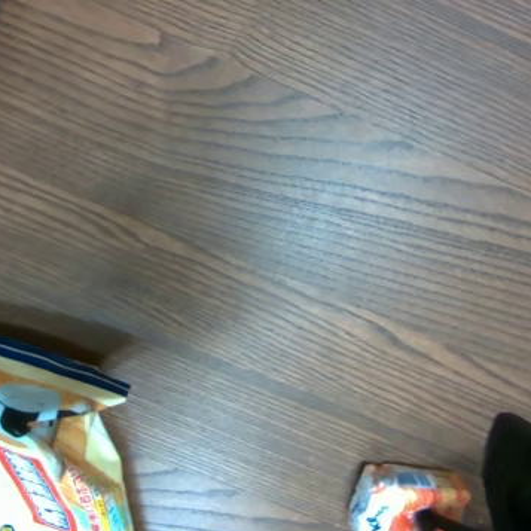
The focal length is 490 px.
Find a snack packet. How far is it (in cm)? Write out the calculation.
Location: (399, 490)
Edge pixels: (351, 499), (469, 499)
Size in pixels = 469 - 351 = 118 px
Physical size ≈ 8.4 cm
Distance = focal length · physical size / size in pixels = 490 · 8.4 / 118 = 34.9 cm
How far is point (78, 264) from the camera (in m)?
0.340
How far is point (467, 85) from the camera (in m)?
0.328
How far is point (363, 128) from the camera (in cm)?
33.1
